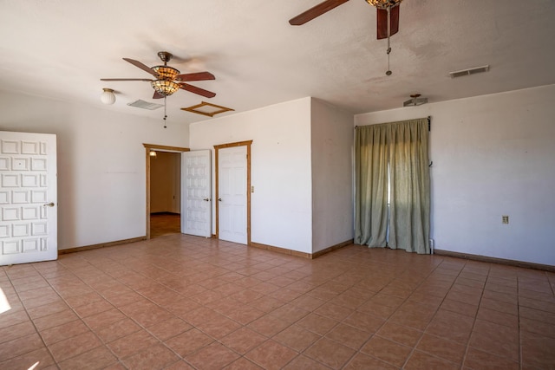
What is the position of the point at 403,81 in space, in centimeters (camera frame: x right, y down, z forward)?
(187, -154, 409)

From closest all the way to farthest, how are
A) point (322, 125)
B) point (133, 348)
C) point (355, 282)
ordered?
point (133, 348)
point (355, 282)
point (322, 125)

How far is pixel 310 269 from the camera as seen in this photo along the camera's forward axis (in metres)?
4.35

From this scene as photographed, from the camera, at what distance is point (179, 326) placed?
8.68 ft

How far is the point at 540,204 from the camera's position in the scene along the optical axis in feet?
14.3

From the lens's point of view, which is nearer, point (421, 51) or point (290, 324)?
point (290, 324)

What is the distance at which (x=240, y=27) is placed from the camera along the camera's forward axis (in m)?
2.65

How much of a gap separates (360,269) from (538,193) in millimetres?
3093

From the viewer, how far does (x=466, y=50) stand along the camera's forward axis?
10.3ft

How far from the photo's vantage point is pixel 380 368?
6.76 feet

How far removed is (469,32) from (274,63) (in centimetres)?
208

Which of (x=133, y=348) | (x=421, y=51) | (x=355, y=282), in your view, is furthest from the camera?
(x=355, y=282)

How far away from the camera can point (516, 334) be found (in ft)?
8.28

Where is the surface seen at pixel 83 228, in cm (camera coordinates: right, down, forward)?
(-379, 85, 541)

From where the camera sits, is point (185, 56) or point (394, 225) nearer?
point (185, 56)

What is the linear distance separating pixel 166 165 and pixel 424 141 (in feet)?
31.1

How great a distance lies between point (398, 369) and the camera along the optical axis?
2.05m

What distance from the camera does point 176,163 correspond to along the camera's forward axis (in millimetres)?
10992

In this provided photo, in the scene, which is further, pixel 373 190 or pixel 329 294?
pixel 373 190

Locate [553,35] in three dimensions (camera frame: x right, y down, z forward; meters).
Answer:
(2.81, -1.52, 2.81)

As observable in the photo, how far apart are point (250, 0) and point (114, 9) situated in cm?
119

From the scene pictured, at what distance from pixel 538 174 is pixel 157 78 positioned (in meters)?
5.77

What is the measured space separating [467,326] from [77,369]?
3.36 metres
